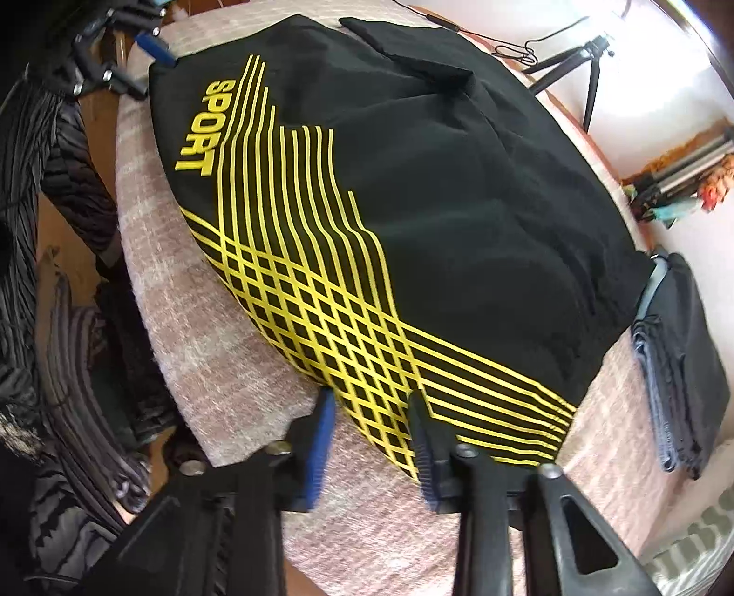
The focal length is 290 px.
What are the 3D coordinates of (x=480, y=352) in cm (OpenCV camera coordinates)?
(5.9, 2.7, 13.8)

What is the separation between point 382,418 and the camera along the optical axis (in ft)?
0.388

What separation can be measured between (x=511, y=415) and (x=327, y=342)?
10.6 cm

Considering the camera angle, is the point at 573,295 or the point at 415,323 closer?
the point at 415,323

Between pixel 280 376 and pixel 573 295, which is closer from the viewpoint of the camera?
pixel 280 376

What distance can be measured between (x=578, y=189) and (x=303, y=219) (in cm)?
27.1

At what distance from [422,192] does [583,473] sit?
0.775ft

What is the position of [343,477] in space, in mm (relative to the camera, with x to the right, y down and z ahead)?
(-11, 81, 111)

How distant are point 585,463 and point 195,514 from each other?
243mm

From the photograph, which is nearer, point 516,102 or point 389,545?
point 389,545

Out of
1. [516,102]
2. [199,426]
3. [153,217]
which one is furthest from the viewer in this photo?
[516,102]

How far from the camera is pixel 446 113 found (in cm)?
17.8

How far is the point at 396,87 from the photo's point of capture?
0.598ft

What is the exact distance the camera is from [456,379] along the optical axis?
130 mm

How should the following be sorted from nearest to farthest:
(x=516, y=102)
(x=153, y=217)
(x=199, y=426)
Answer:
(x=199, y=426) < (x=153, y=217) < (x=516, y=102)

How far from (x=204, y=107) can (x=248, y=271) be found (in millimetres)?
137

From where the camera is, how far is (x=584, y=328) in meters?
0.167

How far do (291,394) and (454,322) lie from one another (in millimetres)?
85

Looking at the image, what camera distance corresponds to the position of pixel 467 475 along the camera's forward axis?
0.065 metres

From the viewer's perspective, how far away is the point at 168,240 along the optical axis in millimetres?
126

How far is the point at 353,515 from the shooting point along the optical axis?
107 mm

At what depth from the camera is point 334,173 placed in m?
0.149

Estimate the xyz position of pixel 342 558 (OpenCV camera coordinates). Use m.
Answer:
(-0.012, 0.128, 0.098)
